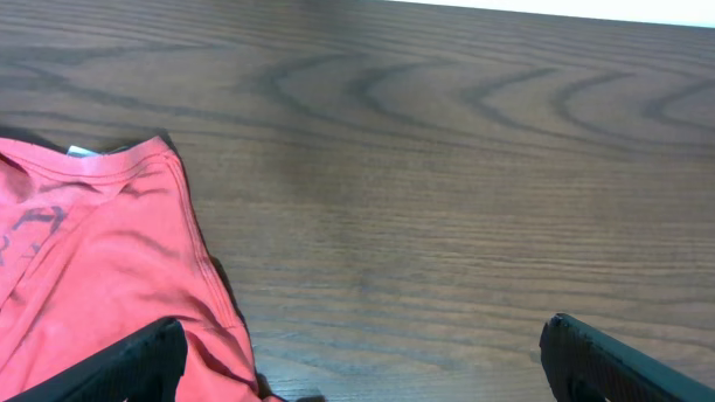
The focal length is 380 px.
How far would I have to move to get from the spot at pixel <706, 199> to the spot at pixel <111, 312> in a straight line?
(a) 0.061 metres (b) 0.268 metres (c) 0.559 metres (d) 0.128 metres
c
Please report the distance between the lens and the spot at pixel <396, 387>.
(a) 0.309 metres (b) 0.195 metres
a
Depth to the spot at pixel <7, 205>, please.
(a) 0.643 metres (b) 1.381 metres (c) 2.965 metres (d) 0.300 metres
d
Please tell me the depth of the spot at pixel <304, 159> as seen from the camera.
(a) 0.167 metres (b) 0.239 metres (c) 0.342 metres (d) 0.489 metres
c
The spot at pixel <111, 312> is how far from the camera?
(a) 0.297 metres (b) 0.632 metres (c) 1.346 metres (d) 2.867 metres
a
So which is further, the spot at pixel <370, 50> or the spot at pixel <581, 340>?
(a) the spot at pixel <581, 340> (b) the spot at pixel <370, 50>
b
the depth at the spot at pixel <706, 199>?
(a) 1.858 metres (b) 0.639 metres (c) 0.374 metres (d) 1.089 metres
c
